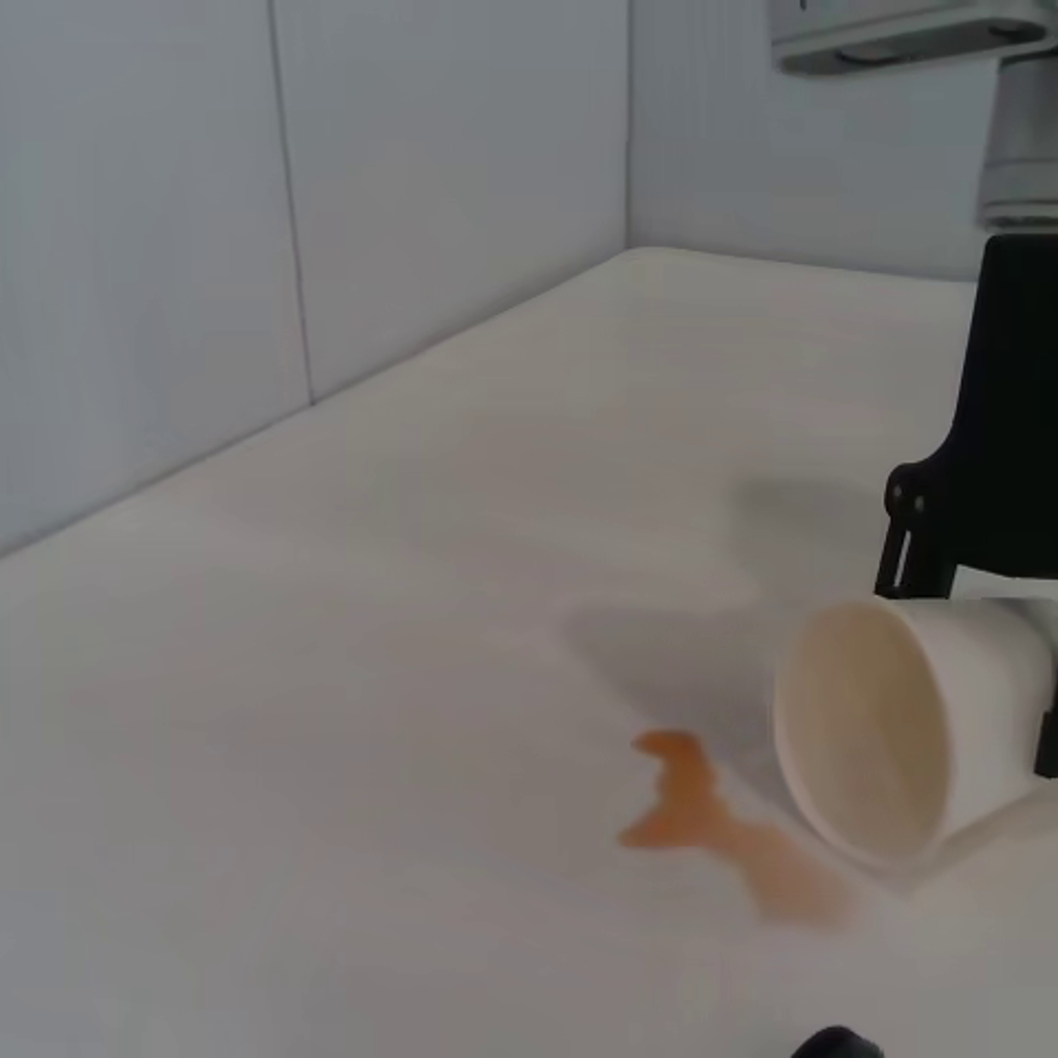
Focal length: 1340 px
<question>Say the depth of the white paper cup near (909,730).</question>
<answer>Around 36.7 centimetres</answer>
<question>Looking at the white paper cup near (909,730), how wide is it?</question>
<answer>Around 7.5 centimetres</answer>
